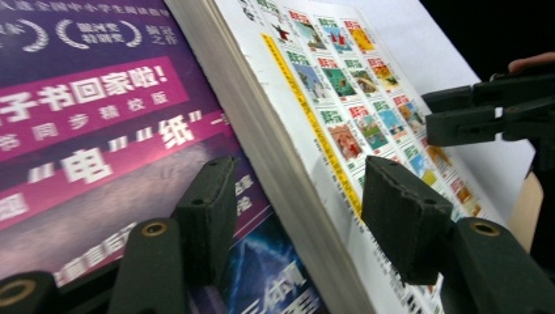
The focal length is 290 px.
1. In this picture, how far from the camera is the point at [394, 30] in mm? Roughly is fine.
~300 mm
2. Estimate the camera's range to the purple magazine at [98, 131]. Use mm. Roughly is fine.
~97 mm
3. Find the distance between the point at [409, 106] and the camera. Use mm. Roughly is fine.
~218 mm
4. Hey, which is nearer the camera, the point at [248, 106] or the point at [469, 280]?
the point at [469, 280]
